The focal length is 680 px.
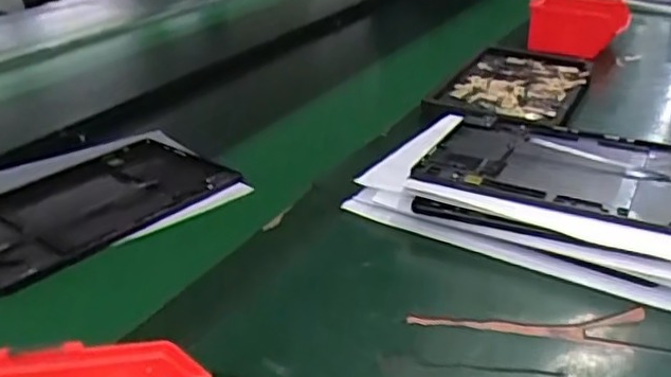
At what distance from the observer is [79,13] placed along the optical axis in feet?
5.115

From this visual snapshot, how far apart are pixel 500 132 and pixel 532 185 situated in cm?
11.7

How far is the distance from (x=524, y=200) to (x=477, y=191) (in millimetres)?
38

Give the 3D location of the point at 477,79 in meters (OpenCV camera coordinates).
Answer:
(0.172, -0.130, 0.814)

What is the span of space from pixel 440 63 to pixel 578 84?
0.420 meters

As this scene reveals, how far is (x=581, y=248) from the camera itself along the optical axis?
490 mm

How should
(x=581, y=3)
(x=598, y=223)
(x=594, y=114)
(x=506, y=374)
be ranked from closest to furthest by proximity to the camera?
(x=506, y=374), (x=598, y=223), (x=594, y=114), (x=581, y=3)

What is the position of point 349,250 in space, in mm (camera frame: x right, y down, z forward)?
(12, 49, 538)

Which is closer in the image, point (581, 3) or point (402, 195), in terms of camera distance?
point (402, 195)

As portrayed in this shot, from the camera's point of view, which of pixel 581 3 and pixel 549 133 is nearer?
pixel 549 133

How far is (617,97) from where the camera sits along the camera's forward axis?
2.776ft

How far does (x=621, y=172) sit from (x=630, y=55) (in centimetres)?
43.8

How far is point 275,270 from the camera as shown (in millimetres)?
512

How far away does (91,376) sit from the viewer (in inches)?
13.48

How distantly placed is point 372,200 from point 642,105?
495 millimetres

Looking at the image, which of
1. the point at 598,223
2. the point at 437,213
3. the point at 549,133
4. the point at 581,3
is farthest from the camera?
the point at 581,3

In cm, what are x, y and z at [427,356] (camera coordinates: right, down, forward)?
(5.8, 10.7, 42.5)

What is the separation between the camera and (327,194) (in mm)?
596

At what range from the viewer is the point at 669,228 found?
1.587 ft

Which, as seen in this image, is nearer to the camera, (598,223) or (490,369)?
(490,369)

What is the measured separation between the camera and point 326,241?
0.550m

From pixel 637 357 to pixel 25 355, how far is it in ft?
1.146

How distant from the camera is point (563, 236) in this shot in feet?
1.624
